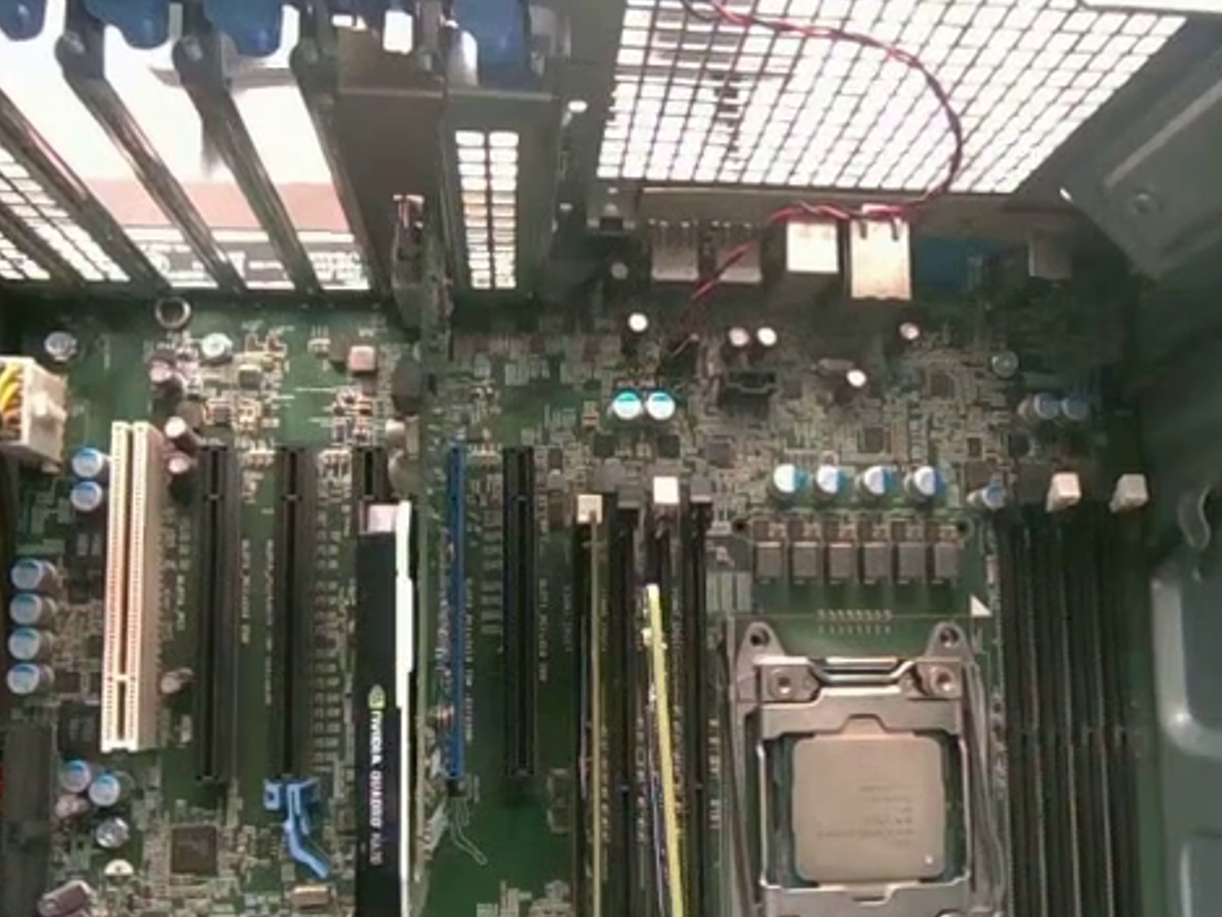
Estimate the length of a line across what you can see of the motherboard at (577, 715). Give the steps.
Real size: about 30.6 cm
Endpoints: (60, 752), (1146, 675)
Size in the image = sqrt((1146 - 60)^2 + (752 - 675)^2) = 1089 px
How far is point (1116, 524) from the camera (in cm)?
30.7
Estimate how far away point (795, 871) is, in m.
0.28
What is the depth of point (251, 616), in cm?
28.1
